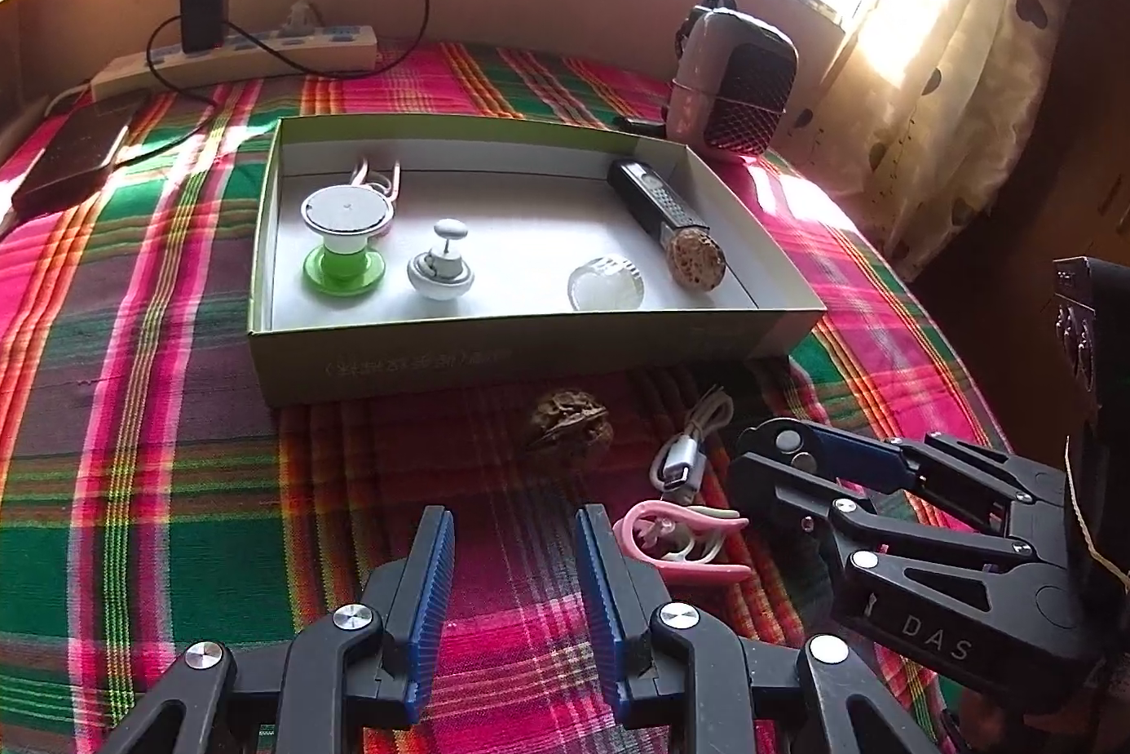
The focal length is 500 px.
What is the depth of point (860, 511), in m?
0.12
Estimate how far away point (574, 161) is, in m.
0.27
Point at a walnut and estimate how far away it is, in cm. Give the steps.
Pixel: (568, 432)
Opposite edges: (556, 473), (583, 391)
Size in pixels = √((583 − 556)² + (473 − 391)²) = 86 px
Physical size ≈ 2.6 cm
Distance = focal length × physical size / size in pixels = 500 × 2.6 / 86 = 15.1 cm
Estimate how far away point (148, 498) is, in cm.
12.3
